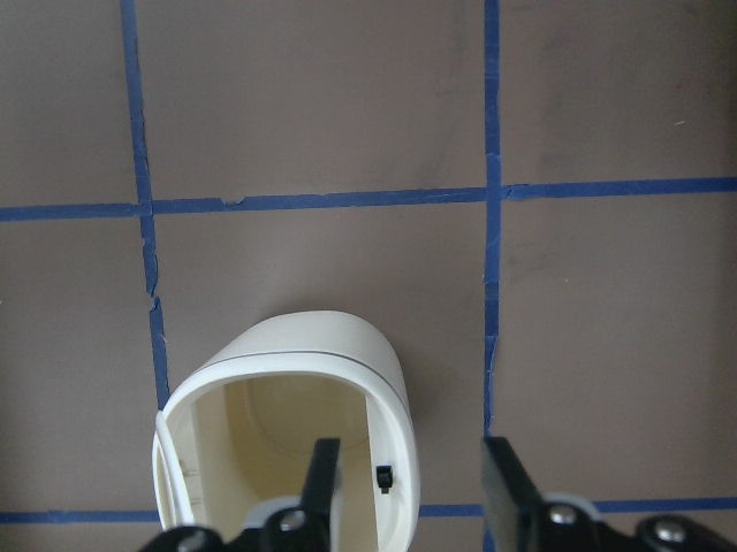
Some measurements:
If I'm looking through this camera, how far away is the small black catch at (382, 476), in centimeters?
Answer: 26.1cm
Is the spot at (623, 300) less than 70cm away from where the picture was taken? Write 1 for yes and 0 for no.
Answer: 1
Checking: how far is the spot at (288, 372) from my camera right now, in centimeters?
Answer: 25.2cm
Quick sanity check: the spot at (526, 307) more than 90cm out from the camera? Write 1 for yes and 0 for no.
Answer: 0
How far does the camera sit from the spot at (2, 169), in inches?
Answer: 14.5in
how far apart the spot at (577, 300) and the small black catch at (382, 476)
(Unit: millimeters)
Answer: 201mm
